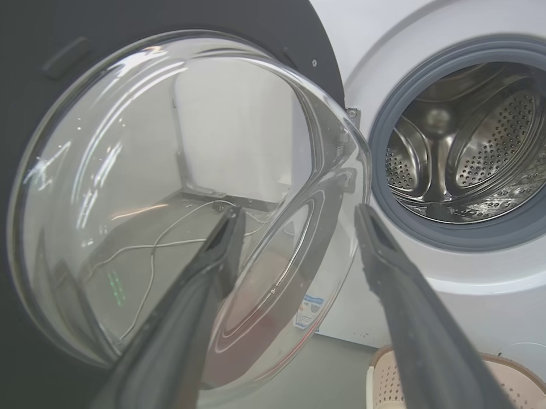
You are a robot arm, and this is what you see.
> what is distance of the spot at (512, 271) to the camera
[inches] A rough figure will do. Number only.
17
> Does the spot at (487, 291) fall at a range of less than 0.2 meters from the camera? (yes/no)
No.
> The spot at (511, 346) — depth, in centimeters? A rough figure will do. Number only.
49
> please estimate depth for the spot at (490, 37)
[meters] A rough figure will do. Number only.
0.33
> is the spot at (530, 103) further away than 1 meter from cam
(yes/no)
No.
